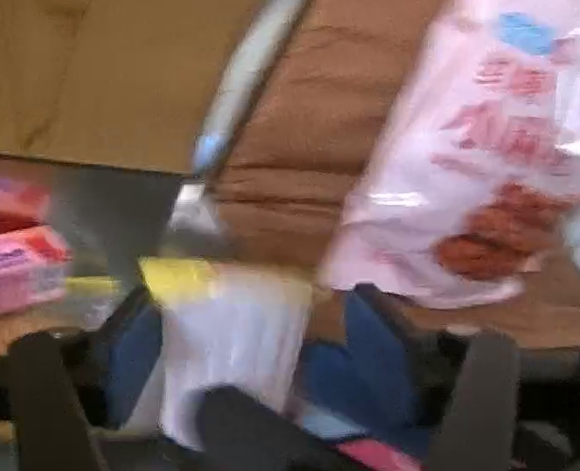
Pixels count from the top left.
Depth reading at the surface at (42, 441)?
[1] 5.8 inches
[2] 2.8 inches
[3] 0.6 inches
[4] 1.3 inches
[2] 2.8 inches

Compute the norm of the vector from the surface at (151, 148) to the surface at (456, 439).
[1] 23.9 inches
[2] 81.5 inches
[3] 13.0 inches
[4] 44.2 inches
[3] 13.0 inches

distance the surface at (116, 160) and the surface at (42, 441)
[1] 12.6 inches
[2] 18.8 inches
[1] 12.6 inches

Report the depth value at the surface at (325, 228).
[1] 42.4 inches
[2] 16.4 inches
[3] 26.3 inches
[4] 68.2 inches
[2] 16.4 inches

